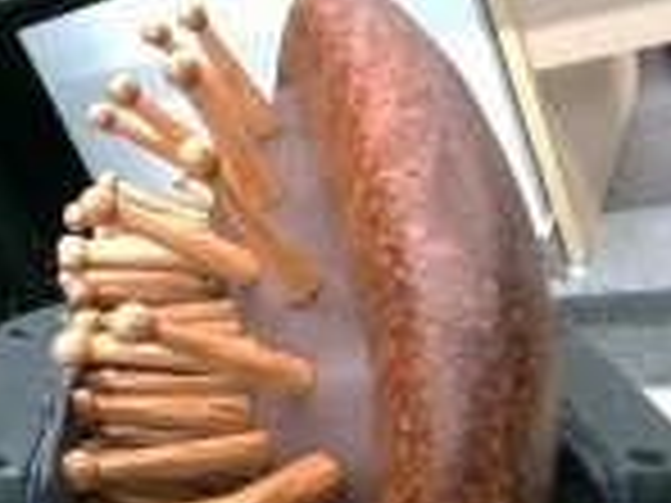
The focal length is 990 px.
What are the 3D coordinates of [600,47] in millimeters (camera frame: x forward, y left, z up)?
(1354, -334, 260)

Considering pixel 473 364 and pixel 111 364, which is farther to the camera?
pixel 111 364

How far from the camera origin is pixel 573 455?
0.294 ft

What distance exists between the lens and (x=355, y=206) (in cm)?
8.5

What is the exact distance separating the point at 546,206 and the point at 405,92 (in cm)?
144.5

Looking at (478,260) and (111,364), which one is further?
(111,364)

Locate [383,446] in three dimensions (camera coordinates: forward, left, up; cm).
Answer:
(7.5, -0.3, -1.5)

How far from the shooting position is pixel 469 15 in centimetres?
135.2

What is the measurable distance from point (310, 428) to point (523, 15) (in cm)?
133.3

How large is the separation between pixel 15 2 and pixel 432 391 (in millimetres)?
1252

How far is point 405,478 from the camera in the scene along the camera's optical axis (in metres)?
0.073

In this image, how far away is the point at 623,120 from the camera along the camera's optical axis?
70.38 inches

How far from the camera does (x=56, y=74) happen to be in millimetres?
1637

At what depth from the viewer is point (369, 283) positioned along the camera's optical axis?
0.081 metres

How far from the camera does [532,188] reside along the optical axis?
148.7 centimetres

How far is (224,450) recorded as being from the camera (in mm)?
90

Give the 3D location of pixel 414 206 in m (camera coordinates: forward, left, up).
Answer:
(0.080, -0.006, 0.003)

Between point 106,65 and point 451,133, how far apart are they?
1.579 m

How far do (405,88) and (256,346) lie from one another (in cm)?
2.6
